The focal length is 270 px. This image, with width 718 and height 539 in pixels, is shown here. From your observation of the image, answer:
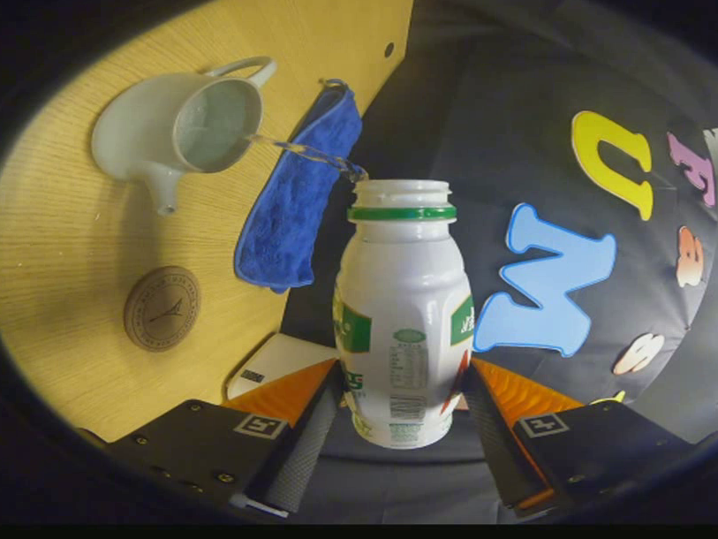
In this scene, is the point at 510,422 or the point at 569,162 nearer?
the point at 510,422

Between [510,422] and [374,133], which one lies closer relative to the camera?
[510,422]

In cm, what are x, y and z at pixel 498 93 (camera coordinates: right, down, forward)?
(29.9, -46.3, 39.7)

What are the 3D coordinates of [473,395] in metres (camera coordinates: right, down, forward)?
(0.055, 0.070, 0.107)

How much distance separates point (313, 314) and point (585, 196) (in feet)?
2.172

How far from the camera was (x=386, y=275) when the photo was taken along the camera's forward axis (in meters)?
0.093

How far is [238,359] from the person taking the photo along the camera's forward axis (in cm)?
35.3

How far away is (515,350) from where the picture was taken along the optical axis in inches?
18.70

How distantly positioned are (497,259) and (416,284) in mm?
445

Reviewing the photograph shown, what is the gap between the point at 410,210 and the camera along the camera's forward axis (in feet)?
0.295

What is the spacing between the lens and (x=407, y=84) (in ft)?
1.447

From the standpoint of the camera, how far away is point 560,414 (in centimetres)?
5.6

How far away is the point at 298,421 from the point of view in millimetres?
80

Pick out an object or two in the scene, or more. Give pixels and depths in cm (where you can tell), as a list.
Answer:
- round brown coaster (162, 307): 17.1 cm
- open white teapot (181, 126)
- white water bottle (401, 290)
- white box (273, 360): 37.6 cm

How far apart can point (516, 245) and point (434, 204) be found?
45.3 cm

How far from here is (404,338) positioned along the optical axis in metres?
0.094

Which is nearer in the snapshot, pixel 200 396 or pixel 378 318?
pixel 378 318

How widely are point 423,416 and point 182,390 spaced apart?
0.260 metres
